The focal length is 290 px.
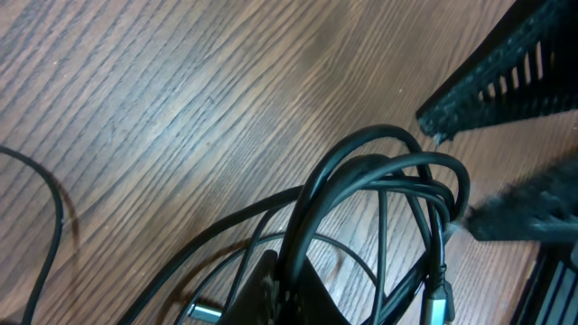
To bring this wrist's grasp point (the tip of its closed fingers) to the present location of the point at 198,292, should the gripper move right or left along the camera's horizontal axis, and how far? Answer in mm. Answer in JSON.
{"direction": "left", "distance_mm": 62}

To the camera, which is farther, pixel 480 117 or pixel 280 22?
pixel 280 22

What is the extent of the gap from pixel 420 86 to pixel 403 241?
140 millimetres

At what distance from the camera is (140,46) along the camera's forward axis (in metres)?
0.196

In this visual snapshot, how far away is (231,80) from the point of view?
0.701 feet

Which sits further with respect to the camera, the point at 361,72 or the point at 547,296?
the point at 547,296

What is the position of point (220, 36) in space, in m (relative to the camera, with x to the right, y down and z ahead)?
(-0.050, -0.092, 0.213)

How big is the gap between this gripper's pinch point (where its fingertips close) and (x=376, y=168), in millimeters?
44

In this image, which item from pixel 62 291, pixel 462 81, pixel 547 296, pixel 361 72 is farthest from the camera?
pixel 547 296

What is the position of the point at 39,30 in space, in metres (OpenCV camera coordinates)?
(-0.154, -0.082, 0.179)

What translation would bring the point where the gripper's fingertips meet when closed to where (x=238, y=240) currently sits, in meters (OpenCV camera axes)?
(-0.036, 0.022, 0.115)

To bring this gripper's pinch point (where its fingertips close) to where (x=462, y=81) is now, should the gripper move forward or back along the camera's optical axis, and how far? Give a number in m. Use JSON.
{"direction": "forward", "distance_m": 0.020}

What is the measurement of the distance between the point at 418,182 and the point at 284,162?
0.406 ft

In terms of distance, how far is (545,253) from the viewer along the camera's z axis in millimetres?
298

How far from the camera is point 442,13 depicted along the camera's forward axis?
0.279 metres

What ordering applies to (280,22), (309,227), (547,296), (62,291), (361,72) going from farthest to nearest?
(547,296) > (361,72) > (280,22) > (62,291) > (309,227)

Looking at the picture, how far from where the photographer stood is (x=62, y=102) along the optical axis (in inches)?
7.10

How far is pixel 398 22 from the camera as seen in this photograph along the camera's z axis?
0.262 meters

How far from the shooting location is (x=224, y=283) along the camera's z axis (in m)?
0.205

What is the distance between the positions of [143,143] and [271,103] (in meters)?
0.094

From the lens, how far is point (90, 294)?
18.0cm

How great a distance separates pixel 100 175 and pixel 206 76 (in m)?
0.095

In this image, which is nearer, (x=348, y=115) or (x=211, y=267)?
(x=211, y=267)

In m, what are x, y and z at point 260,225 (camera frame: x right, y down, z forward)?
(-0.021, 0.045, 0.214)

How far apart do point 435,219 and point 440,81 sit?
19.5 cm

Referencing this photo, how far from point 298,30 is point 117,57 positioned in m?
0.132

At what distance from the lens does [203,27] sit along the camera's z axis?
0.687 feet
